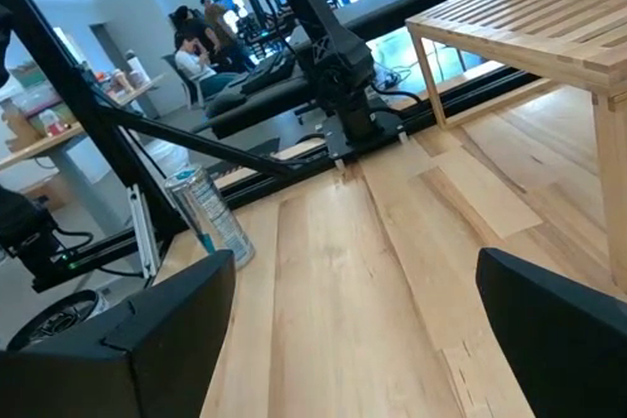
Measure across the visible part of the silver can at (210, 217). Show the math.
True span ≈ 4.7 cm
Edge pixels: (193, 229), (227, 207)
Apparent span = √((227 - 193)² + (229 - 207)²) = 40 px
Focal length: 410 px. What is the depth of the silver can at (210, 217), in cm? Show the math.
Distance = focal length × true span / apparent span = 410 × 4.7 / 40 = 48.2 cm
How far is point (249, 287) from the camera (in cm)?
47.2
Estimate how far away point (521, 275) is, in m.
0.086
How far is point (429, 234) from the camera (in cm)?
41.9
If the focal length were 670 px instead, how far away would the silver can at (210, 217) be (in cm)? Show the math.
Distance = focal length × true span / apparent span = 670 × 4.7 / 40 = 78.7 cm
